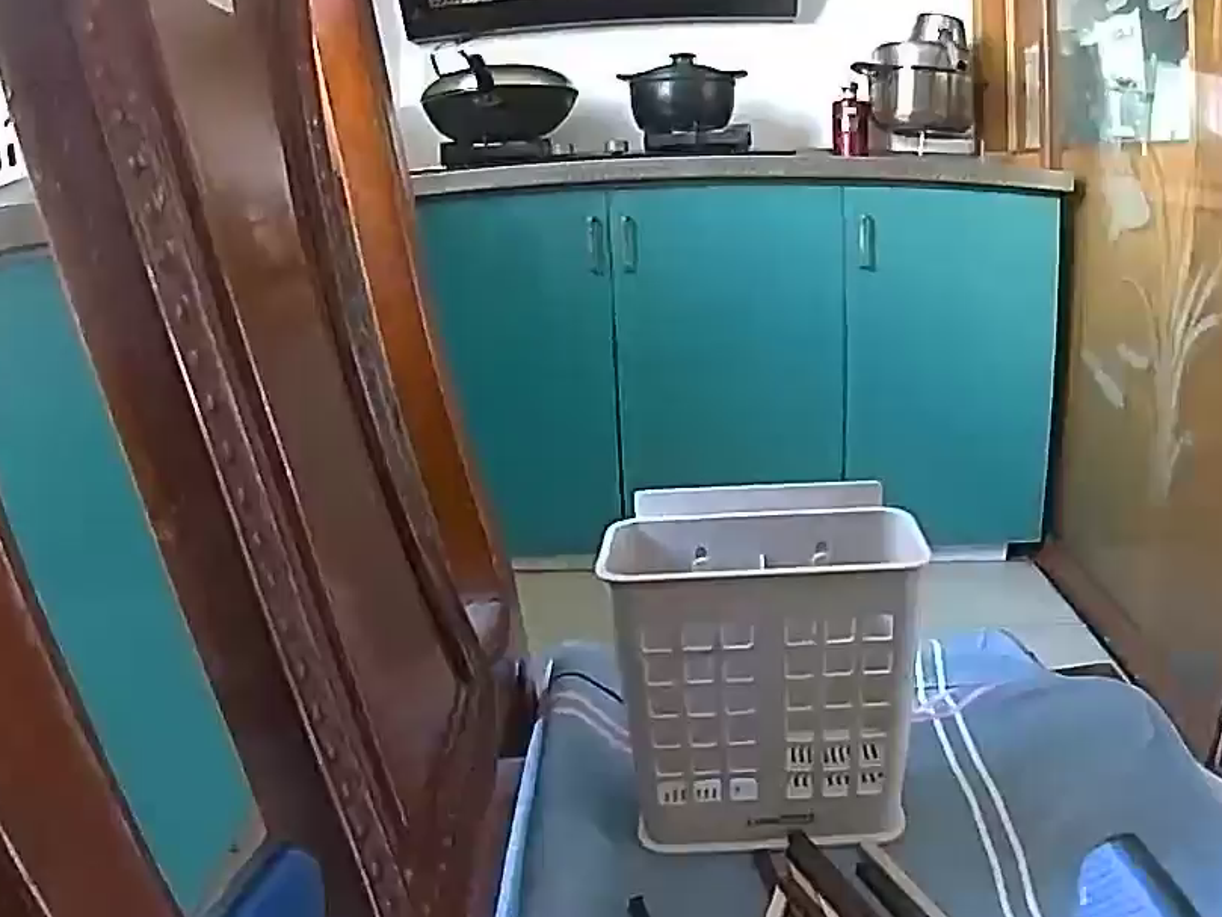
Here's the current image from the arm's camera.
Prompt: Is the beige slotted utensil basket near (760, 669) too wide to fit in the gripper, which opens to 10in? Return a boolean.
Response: false

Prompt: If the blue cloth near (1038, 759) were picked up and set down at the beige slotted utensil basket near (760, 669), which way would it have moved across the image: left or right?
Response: left

